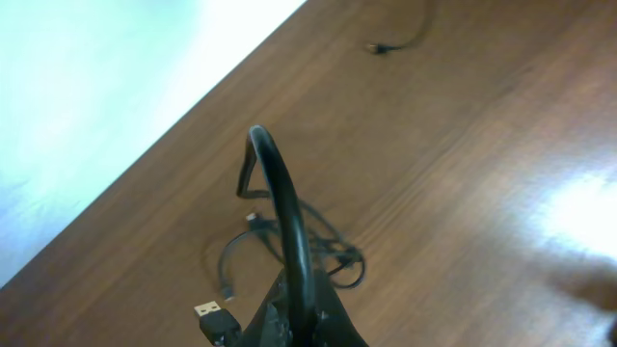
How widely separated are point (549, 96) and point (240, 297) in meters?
0.606

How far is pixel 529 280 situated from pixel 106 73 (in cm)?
67.3

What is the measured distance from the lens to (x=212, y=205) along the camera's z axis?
54.7 cm

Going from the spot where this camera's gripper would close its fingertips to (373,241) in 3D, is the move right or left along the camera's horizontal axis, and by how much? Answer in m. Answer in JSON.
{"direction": "right", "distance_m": 0.102}

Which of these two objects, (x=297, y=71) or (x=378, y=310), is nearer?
(x=378, y=310)

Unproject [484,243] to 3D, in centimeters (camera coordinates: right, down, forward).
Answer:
(26.4, 10.4, 46.8)

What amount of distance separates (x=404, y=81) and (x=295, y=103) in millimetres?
201

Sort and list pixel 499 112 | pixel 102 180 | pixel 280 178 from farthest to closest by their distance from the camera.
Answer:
1. pixel 102 180
2. pixel 499 112
3. pixel 280 178

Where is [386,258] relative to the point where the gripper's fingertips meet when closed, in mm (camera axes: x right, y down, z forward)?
(120, 97, 387)

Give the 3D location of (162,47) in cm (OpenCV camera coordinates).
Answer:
(-22.5, -19.4, 47.7)

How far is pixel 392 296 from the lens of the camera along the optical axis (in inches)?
18.32

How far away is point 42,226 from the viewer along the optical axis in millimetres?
535

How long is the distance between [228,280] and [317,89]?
14.54 inches

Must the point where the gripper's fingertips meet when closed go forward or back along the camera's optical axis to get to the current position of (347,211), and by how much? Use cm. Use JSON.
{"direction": "forward", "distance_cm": 41.5}

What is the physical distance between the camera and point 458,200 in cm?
49.0

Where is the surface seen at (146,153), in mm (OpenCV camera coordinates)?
(-312, -39, 596)

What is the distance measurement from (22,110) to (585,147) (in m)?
0.803

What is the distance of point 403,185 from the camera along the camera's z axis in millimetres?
510

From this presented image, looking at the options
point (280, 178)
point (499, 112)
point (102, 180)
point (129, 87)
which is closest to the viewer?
point (280, 178)

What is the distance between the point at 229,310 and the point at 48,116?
380mm

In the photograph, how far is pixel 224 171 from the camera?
1.845ft

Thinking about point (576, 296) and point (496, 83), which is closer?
point (576, 296)

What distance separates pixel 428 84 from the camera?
0.554 meters

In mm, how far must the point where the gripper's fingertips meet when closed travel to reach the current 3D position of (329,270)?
411

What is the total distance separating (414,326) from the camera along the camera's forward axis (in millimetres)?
450

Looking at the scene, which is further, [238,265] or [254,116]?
[254,116]

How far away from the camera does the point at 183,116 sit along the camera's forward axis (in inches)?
23.91
